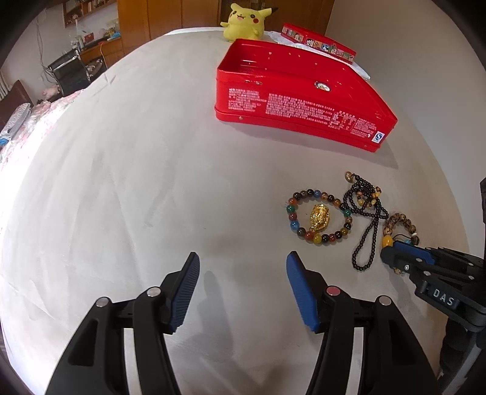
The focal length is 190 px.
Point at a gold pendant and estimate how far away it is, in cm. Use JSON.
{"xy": [319, 215], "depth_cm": 16.1}
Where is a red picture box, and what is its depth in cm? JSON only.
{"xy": [267, 84], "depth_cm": 16.5}
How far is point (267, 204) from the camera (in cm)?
16.7
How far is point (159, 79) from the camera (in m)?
0.27
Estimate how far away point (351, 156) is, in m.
0.21
